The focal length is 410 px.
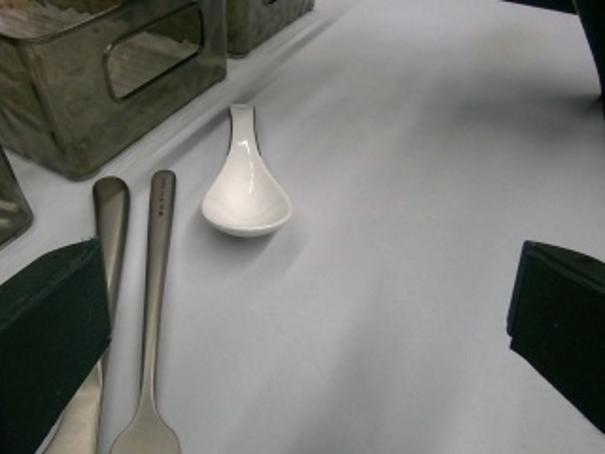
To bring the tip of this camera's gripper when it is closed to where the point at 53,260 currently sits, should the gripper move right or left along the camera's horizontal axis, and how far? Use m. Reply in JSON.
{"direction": "left", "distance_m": 0.046}

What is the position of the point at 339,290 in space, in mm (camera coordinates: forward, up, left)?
(188, -29, -16)

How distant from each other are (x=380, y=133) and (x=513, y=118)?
107mm

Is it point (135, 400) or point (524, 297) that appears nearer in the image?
point (524, 297)

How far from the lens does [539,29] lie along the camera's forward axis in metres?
0.433

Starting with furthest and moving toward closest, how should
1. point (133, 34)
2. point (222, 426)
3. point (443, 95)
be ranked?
point (443, 95) → point (133, 34) → point (222, 426)

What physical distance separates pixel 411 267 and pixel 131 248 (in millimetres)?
134

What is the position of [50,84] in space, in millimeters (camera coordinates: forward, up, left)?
(176, 64, 114)

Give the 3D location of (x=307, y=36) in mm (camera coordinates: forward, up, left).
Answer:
(371, 172, -4)

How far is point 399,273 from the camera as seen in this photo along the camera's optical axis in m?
0.198

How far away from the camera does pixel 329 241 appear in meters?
0.207

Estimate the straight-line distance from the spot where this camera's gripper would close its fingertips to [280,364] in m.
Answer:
0.066

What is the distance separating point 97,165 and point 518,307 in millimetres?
212

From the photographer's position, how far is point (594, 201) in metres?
0.251

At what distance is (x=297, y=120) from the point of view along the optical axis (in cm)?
27.8

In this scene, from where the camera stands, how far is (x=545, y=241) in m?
0.225

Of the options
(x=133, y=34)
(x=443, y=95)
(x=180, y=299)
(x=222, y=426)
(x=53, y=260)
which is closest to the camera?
(x=53, y=260)

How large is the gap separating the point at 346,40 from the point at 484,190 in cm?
20.5

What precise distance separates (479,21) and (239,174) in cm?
35.1

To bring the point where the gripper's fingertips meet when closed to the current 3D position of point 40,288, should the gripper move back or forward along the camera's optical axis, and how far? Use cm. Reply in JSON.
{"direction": "back", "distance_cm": 5.2}

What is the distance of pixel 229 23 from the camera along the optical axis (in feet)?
1.020

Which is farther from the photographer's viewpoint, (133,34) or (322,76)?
(322,76)

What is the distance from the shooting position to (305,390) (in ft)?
0.507

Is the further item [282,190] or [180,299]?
[282,190]

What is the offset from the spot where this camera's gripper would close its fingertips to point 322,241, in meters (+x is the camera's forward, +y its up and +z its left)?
(0.093, 0.000, -0.008)

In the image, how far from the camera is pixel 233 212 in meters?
0.205

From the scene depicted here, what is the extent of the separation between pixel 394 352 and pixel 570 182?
0.175 m
